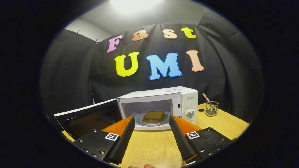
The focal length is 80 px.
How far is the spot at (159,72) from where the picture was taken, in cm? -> 76.0
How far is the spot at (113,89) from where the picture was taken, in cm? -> 83.8
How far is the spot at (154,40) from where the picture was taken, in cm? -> 76.7
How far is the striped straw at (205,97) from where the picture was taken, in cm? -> 44.3
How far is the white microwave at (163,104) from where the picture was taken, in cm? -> 56.2
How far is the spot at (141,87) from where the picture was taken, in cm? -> 79.1
